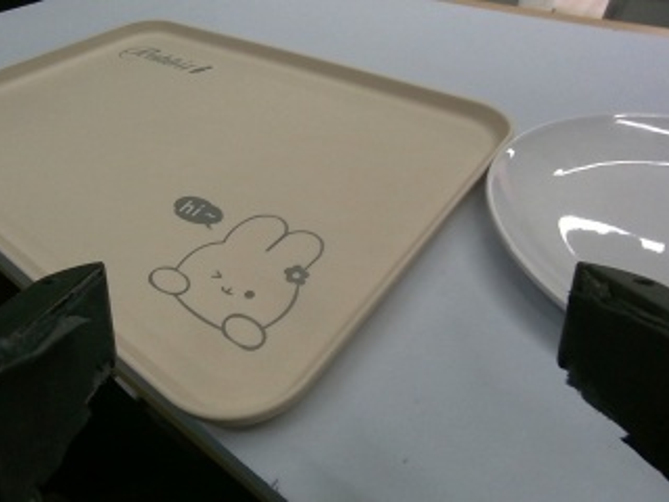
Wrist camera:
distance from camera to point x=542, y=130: 29.2 centimeters
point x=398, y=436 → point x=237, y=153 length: 19.4 centimeters
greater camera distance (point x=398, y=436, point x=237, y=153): Point x=237, y=153
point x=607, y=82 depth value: 37.2 centimeters
